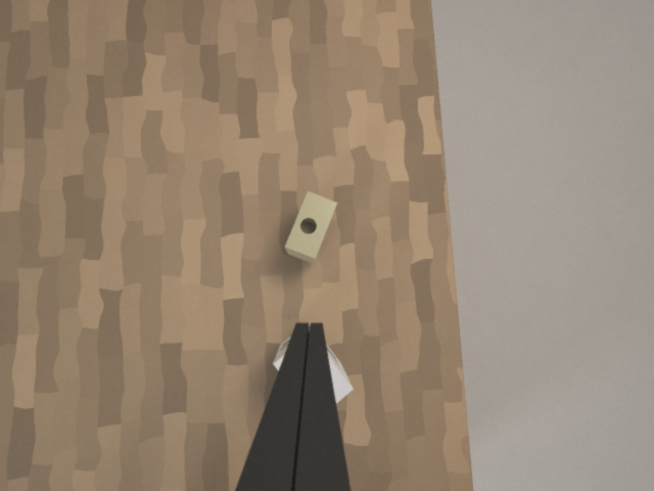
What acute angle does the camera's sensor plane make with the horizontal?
7 deg
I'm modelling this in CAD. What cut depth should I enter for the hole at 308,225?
0.024 meters
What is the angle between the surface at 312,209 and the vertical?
90 deg
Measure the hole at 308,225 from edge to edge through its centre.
0.016 meters
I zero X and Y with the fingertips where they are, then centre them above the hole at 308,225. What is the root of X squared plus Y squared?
0.079 meters
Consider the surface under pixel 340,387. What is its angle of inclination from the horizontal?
0 deg
